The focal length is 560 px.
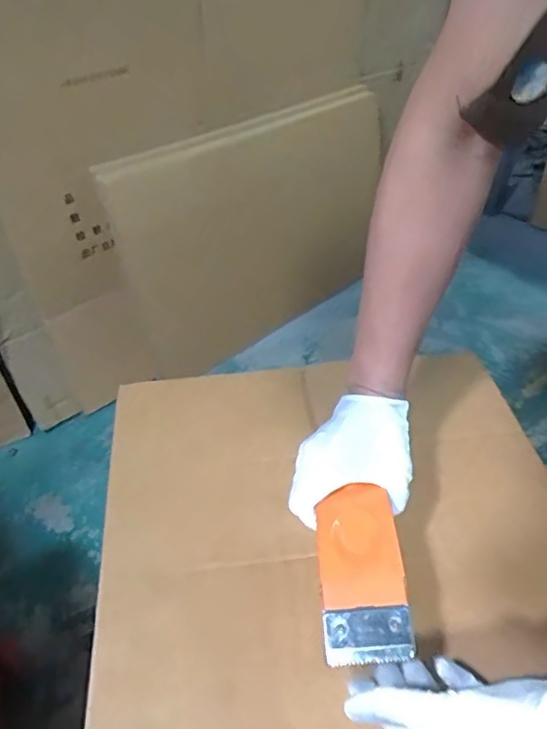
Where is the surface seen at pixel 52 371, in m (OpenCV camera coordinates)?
(-0.448, 0.016, 1.162)

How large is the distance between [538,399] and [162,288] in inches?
34.67

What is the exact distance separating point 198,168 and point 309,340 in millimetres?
459

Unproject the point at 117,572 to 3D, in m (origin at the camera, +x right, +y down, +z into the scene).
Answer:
(-0.135, 0.181, 0.485)

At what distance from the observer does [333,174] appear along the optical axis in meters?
1.472

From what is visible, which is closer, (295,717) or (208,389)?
(295,717)

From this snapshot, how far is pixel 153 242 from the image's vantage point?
1207 millimetres

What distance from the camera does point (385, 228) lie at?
0.410 meters

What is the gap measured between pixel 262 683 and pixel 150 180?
92.9cm

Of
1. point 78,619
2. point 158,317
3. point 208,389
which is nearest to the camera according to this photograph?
point 208,389

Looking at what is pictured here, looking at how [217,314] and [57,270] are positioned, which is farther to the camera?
[217,314]

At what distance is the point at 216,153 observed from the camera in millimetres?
1210

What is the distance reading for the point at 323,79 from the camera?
4.206ft

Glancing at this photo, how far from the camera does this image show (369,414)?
45.3 centimetres

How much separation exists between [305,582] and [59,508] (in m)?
0.713

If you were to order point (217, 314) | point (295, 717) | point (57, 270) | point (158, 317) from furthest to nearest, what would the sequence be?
point (217, 314) → point (158, 317) → point (57, 270) → point (295, 717)

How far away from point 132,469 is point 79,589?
446mm

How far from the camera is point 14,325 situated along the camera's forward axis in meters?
1.108

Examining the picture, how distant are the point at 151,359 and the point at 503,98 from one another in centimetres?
120.4

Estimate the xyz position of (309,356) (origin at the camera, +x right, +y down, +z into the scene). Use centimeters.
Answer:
(8.5, -1.8, 132.5)

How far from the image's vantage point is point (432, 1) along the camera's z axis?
137.4 cm

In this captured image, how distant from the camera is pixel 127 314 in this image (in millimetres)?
1238

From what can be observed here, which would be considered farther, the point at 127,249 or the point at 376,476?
the point at 127,249
